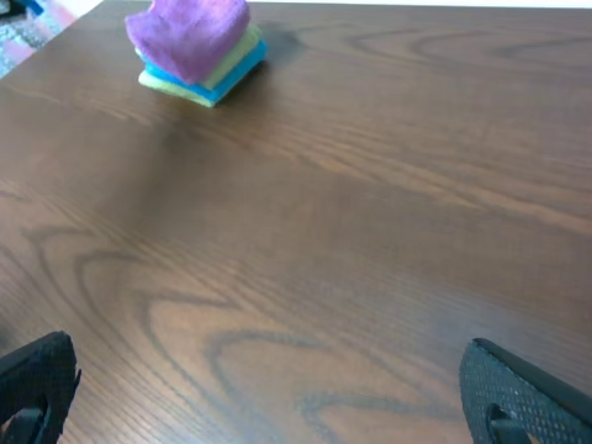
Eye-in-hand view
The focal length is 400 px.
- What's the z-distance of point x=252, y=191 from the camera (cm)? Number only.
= 45.2
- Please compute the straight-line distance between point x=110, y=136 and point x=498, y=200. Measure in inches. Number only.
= 20.3
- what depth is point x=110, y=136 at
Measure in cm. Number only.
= 57.8
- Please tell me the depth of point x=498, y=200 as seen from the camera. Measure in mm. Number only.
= 383
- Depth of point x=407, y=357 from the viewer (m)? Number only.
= 0.316
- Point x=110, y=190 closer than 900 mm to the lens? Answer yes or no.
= yes
